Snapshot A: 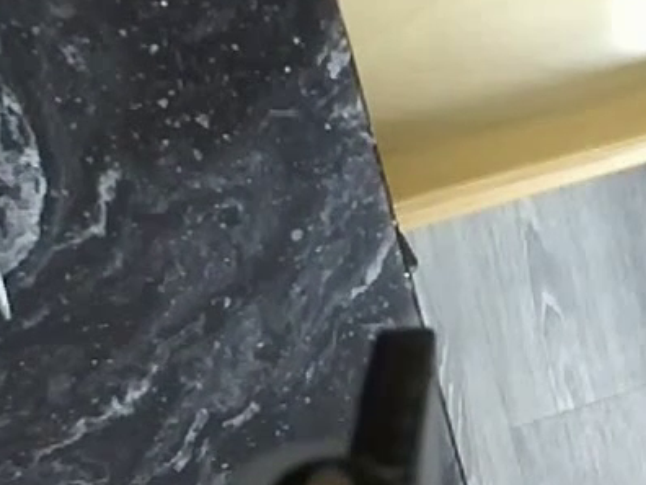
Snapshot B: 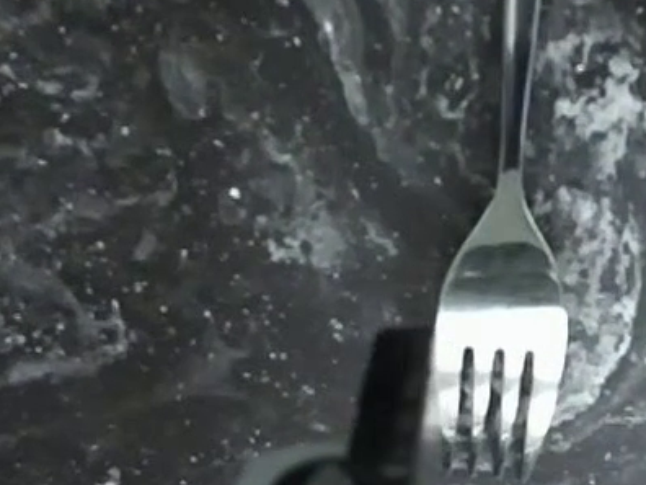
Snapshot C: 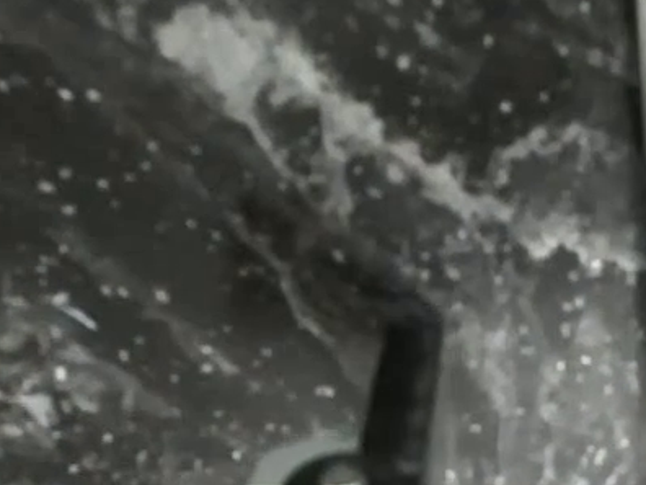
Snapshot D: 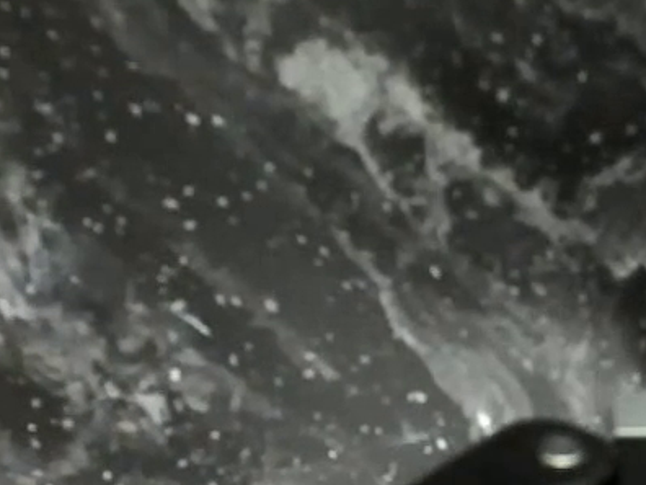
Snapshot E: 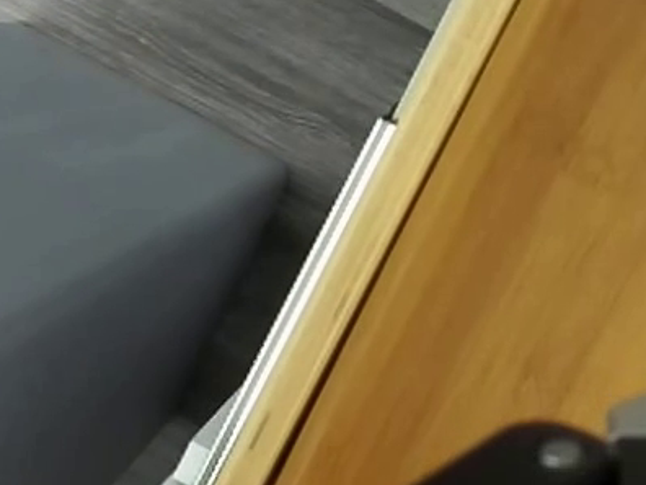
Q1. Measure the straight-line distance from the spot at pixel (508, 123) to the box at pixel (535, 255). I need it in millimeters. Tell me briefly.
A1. approx 45 millimeters

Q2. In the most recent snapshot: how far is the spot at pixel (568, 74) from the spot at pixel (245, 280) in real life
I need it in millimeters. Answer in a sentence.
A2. I'd say 862 millimeters.

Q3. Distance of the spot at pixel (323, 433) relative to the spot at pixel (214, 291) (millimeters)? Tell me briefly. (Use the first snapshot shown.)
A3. Straight line: 58 millimeters.

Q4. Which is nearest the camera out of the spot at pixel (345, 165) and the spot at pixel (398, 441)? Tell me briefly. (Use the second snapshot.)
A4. The spot at pixel (398, 441), I think.

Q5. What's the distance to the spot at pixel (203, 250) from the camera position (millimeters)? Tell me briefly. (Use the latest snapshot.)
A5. Looks like 955 millimeters.

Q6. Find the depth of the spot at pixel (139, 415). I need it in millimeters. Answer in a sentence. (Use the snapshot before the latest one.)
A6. The spot at pixel (139, 415) sits about 177 millimeters away.

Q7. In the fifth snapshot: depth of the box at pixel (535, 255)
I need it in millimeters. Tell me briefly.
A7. Roughly 388 millimeters from the viewpoint.

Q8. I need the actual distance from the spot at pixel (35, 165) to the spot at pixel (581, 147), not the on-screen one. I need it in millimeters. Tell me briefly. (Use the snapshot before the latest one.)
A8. Close to 72 millimeters.

